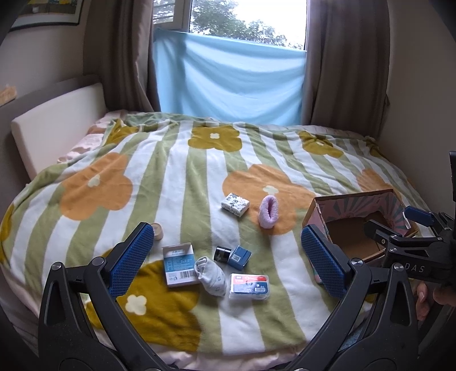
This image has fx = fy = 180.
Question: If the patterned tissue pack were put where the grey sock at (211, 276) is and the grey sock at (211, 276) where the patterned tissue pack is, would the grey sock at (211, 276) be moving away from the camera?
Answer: Yes.

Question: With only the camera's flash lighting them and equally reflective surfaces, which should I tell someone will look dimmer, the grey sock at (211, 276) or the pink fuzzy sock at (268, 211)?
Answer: The pink fuzzy sock.

